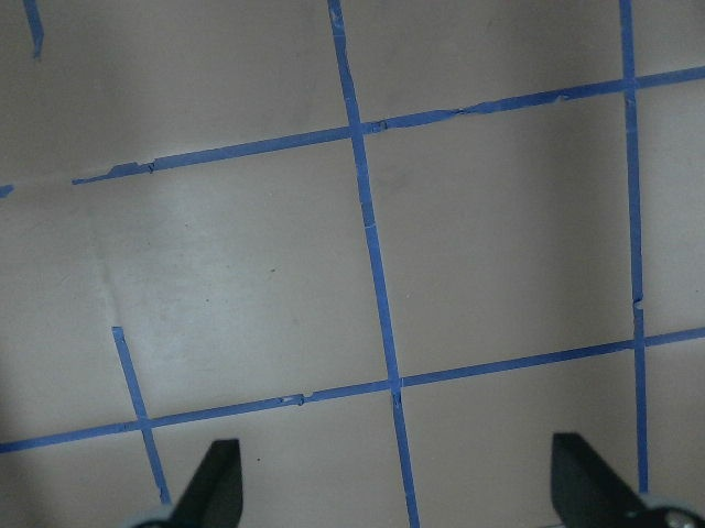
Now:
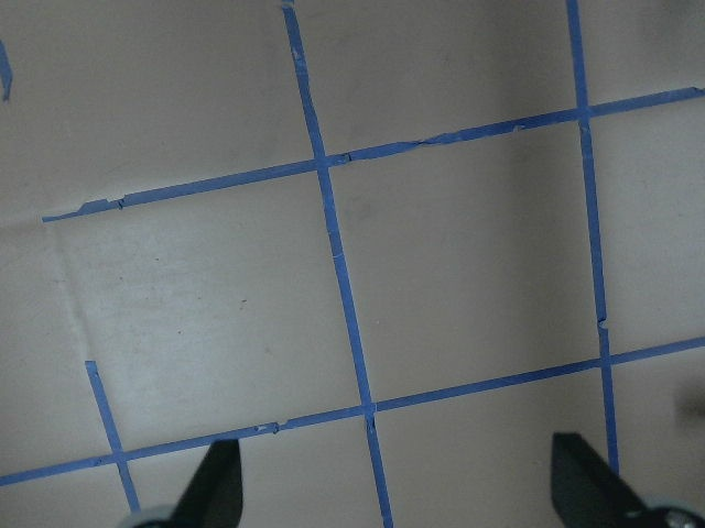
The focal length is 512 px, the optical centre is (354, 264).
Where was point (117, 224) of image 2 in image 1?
[146, 189]
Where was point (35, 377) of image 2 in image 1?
[62, 342]
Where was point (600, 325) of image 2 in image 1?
[636, 305]
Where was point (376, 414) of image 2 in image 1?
[402, 389]
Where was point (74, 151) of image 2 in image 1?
[105, 112]
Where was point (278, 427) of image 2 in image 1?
[303, 399]
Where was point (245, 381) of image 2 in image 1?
[271, 351]
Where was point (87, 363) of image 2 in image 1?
[114, 329]
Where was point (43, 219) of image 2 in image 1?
[72, 181]
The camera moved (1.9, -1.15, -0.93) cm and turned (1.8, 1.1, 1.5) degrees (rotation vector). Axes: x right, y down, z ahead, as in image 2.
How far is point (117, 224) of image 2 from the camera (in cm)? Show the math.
In image 1: (146, 189)
Lens distortion: small
Without the rotation = (146, 189) rotated by (-1.8, -1.1, -1.5) degrees = (134, 210)
Parallax in x = 134 - 117 = 17 px
Pixels from centre = 134 - 354 = -220 px
Depth = (focal length * move right - pixels from centre * move ahead) / parallax = (512 * 1.9 - (-220) * (-0.93)) / 17 = (972.8 - 204.6) / 17 = 768.2 / 17 = 45.2 cm
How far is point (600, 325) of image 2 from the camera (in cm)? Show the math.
In image 1: (636, 305)
Lens distortion: small
Without the rotation = (636, 305) rotated by (-1.8, -1.1, -1.5) degrees = (625, 314)
Parallax in x = 625 - 600 = 25 px
Pixels from centre = 625 - 354 = 271 px
Depth = (focal length * move right - pixels from centre * move ahead) / parallax = (512 * 1.9 - 271 * (-0.93)) / 25 = (972.8 - (-252.03)) / 25 = 1224.83 / 25 = 49.0 cm
